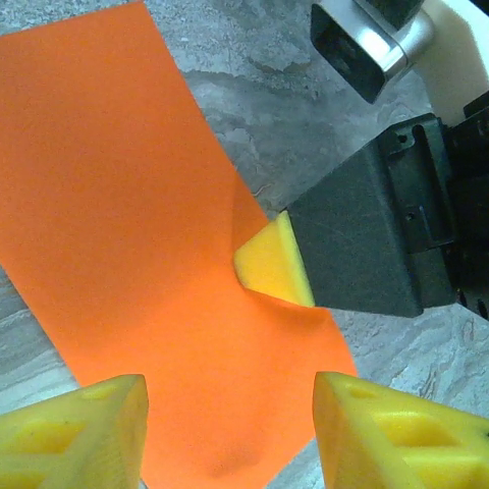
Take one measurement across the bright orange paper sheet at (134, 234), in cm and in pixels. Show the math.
Actual size ≈ 20.1 cm
Opposite edges: (8, 36), (282, 467)
Size in pixels = √((282 − 8)² + (467 − 36)²) = 511 px
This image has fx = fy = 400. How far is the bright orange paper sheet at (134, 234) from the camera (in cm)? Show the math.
Depth = focal length × actual size ÷ size in pixels = 400 × 20.1 ÷ 511 = 15.7 cm
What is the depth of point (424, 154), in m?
0.13
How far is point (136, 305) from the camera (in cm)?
15.0
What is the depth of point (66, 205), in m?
0.14
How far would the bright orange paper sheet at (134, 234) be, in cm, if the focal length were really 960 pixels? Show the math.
Depth = focal length × actual size ÷ size in pixels = 960 × 20.1 ÷ 511 = 37.8 cm
